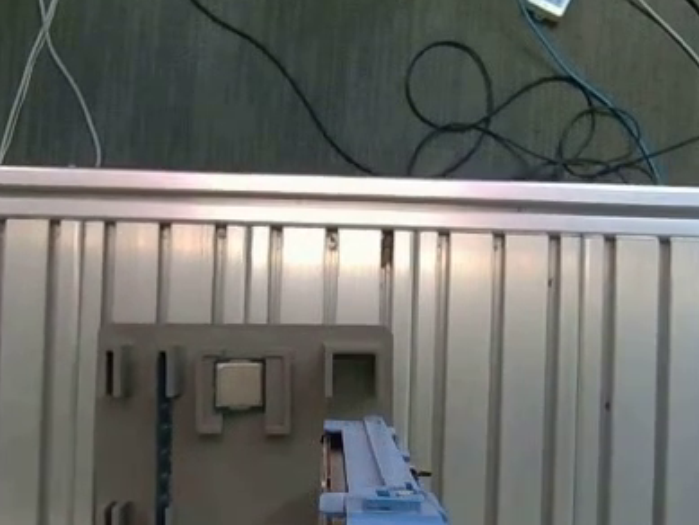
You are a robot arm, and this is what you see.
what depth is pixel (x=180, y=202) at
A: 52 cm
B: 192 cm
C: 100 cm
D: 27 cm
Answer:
A
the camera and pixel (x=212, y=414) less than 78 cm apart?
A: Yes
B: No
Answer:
A
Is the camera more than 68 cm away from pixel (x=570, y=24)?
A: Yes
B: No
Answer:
A
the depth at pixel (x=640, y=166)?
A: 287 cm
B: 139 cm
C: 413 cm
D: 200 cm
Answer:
B
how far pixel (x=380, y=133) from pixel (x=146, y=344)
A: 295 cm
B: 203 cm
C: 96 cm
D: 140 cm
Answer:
C
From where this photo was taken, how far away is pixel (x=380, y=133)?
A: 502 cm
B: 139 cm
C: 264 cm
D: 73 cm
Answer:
B
